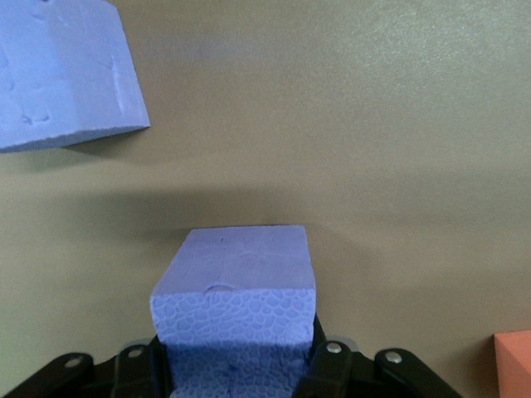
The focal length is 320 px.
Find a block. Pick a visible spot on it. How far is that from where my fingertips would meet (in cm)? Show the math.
Where the fingertips would meet: pixel (246, 317), depth ≈ 16.4 cm
Block: pixel (233, 300), depth ≈ 11.0 cm
Forward = object depth − fingertip depth = 11.0 − 16.4 = -5.4 cm
Right of the fingertips ≈ -0.1 cm
Down from the fingertips ≈ -2.5 cm
Total distance = √(forward² + right² + down²) = √((-5.4)² + (-0.1)² + (-2.5)²) = 6.0 cm
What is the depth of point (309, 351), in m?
0.115
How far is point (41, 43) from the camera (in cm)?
11.2
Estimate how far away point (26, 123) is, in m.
0.119
